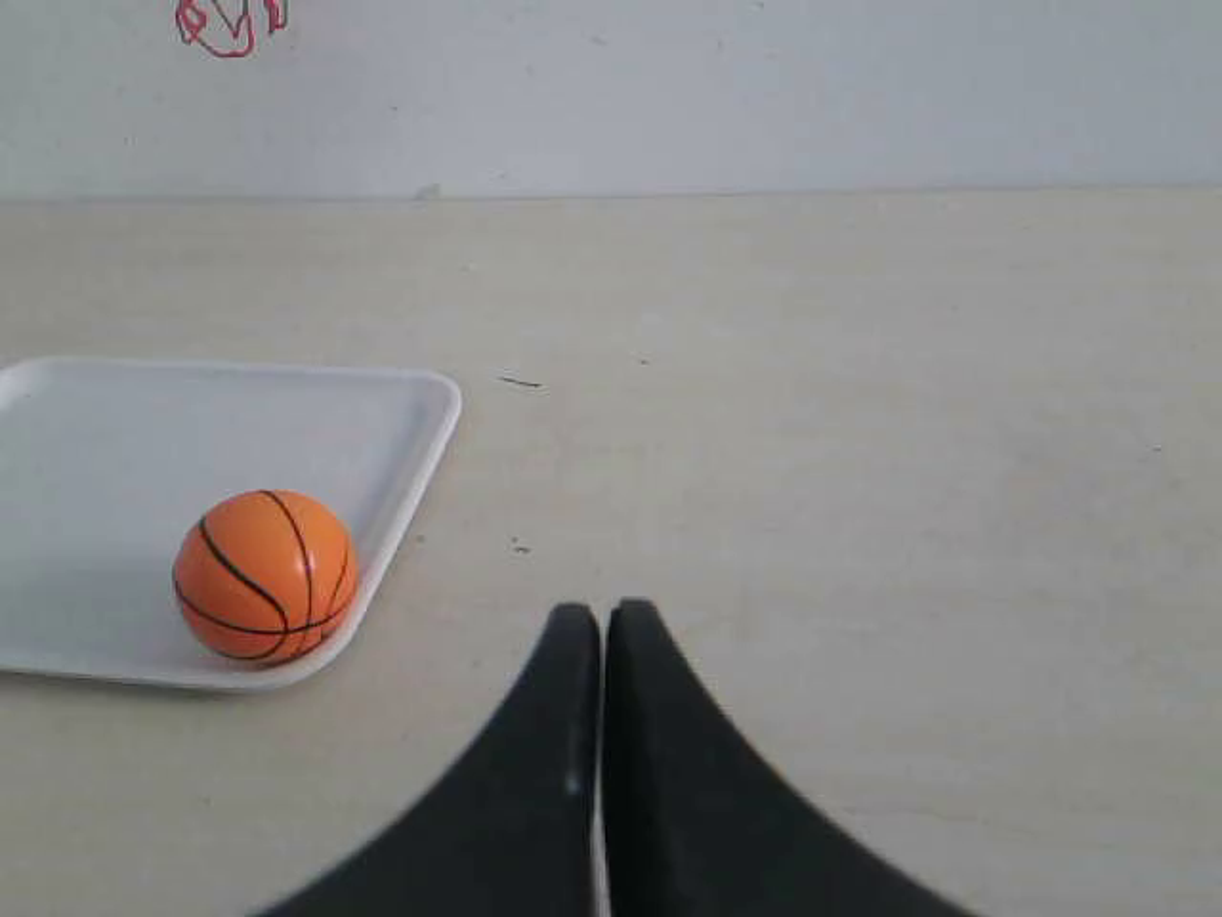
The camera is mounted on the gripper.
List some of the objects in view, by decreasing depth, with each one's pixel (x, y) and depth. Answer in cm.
white plastic tray: [105, 467]; 44.4 cm
orange basketball: [264, 577]; 31.5 cm

